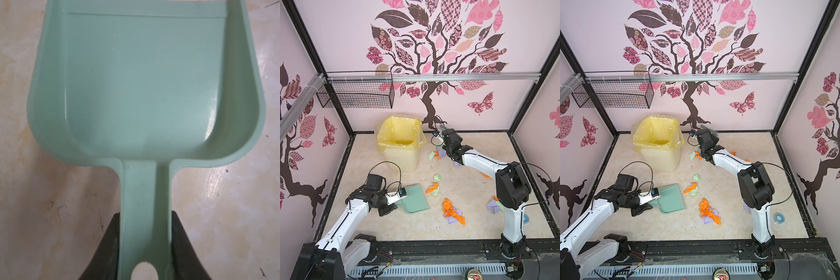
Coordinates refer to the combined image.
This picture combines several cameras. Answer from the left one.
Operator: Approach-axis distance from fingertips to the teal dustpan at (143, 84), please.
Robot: Looks like 0.070 metres.
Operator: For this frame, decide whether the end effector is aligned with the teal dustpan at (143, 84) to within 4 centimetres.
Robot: no
